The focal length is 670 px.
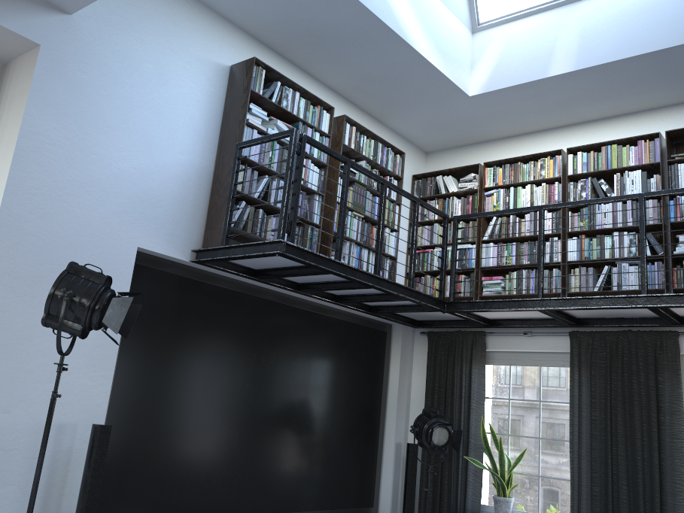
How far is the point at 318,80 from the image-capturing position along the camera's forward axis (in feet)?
21.1

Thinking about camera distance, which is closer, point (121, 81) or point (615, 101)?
point (121, 81)

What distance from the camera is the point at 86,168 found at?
446 centimetres

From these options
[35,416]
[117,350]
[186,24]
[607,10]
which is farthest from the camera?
[607,10]

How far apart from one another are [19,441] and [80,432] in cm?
39

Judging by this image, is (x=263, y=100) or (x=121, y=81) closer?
(x=121, y=81)

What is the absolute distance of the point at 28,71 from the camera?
428cm

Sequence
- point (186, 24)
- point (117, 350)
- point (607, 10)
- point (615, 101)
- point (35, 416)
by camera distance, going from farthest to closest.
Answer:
1. point (615, 101)
2. point (607, 10)
3. point (186, 24)
4. point (117, 350)
5. point (35, 416)

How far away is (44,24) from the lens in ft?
14.0

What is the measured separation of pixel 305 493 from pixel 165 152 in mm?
3248

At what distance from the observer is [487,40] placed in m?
6.47

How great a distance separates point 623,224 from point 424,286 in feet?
7.00

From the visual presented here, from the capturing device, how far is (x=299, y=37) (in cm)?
571

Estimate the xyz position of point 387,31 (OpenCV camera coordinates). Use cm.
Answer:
(38, -188, 548)

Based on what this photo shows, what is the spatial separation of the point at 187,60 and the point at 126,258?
167 cm

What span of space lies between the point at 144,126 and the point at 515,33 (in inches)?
143

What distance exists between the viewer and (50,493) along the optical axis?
4148 mm

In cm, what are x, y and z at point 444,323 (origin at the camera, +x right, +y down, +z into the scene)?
(110, 71, 718)

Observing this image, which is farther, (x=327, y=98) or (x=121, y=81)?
(x=327, y=98)

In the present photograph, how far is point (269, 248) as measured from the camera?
15.1 feet

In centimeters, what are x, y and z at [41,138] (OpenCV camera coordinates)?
(-191, -76, 423)

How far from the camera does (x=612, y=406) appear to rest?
232 inches

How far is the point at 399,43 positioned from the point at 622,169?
2.40m
